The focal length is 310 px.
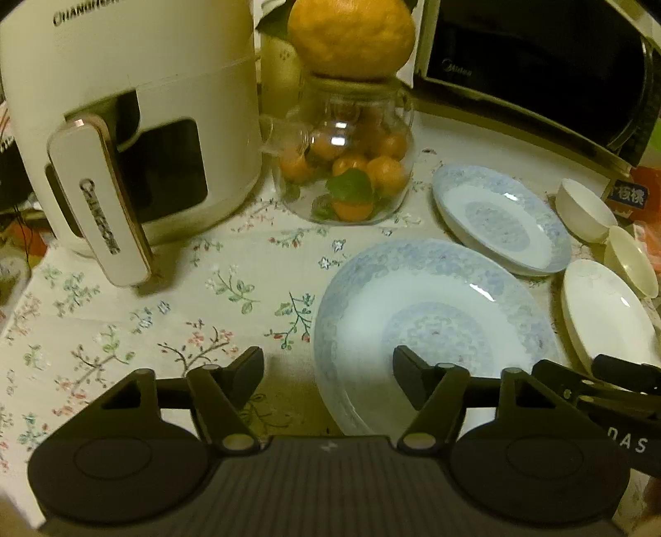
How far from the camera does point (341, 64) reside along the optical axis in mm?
176

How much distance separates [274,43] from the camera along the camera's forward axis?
253mm

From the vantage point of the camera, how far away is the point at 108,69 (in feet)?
0.384

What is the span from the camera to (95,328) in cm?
18.2

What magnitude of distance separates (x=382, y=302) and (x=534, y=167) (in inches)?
16.01

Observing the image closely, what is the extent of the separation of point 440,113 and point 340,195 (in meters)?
0.245

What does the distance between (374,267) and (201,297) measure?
12.8 centimetres

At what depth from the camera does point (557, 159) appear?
1.251 ft

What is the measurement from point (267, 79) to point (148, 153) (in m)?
0.187

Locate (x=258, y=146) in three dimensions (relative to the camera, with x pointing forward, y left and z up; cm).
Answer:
(26.1, 6.5, 12.4)

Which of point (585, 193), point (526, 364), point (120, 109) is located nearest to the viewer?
point (120, 109)

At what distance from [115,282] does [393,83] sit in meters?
0.257

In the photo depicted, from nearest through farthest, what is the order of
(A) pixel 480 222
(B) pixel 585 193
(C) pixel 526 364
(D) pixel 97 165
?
(D) pixel 97 165 < (C) pixel 526 364 < (A) pixel 480 222 < (B) pixel 585 193

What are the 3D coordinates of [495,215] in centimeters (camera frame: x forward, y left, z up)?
(31.5, -19.6, 7.5)

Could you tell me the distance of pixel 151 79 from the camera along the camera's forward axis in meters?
0.139

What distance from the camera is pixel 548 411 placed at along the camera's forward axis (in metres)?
0.061

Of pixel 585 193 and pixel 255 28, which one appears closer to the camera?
pixel 255 28

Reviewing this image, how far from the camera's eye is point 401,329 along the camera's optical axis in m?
0.209

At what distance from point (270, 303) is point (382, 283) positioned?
0.084 metres

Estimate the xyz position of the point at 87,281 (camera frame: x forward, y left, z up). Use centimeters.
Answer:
(20.5, 20.8, -0.2)

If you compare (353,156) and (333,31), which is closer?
(333,31)

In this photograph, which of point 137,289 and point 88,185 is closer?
point 88,185

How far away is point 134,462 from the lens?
0.150ft
